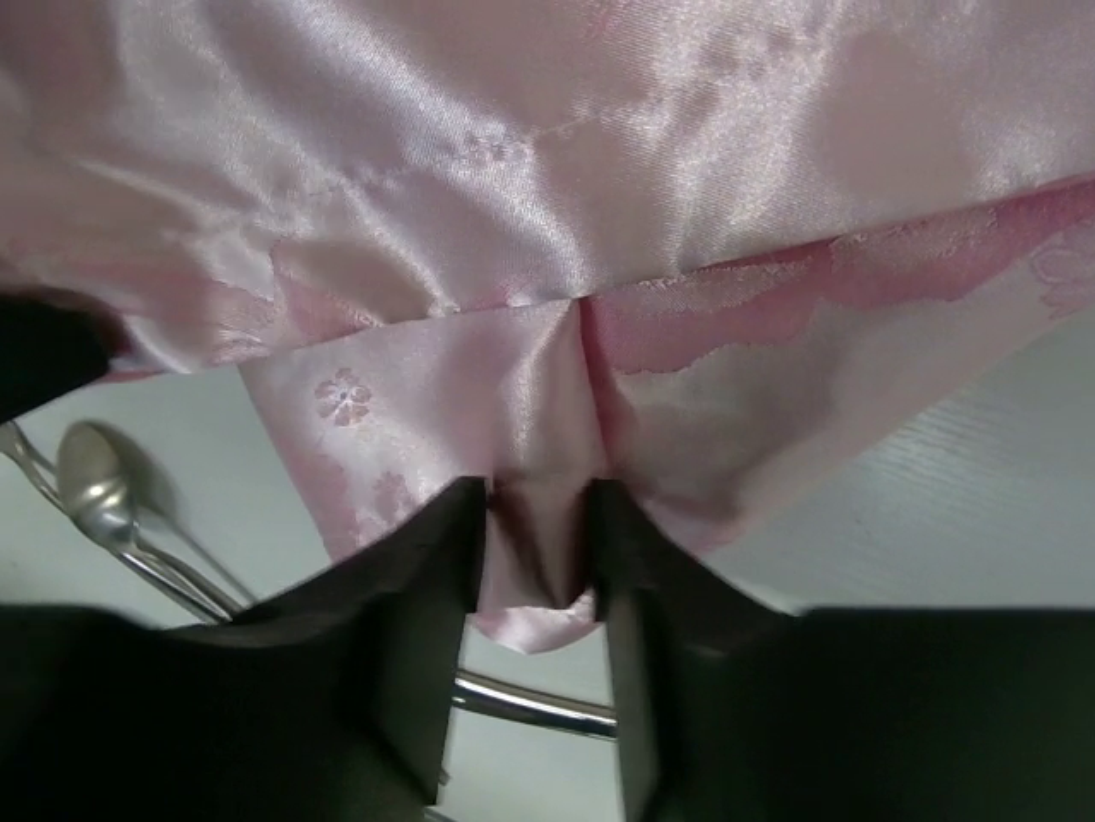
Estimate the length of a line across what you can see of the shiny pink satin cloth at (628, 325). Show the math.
Physical size ≈ 18.7 cm
Endpoints: (127, 325), (1051, 325)
Apparent size = 1051 − 127 = 924 px
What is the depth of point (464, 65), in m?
0.116
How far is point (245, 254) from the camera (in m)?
0.140
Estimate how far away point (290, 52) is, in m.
0.123
